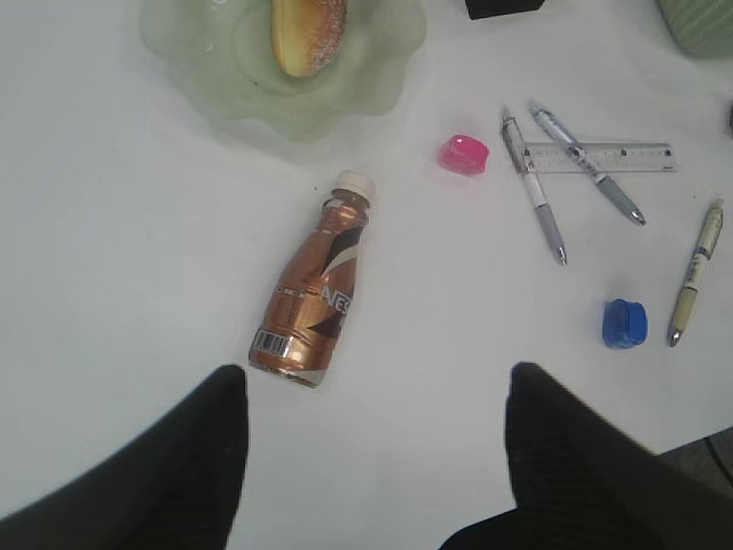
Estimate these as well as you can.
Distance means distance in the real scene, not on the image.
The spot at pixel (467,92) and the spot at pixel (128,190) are 305 millimeters apart.
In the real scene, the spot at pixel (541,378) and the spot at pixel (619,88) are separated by 510 millimeters, point to point.
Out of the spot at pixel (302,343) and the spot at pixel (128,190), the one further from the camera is the spot at pixel (128,190).
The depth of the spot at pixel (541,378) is 109 millimeters.
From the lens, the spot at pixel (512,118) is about 505 millimeters away.
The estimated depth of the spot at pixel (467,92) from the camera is 515 millimeters.
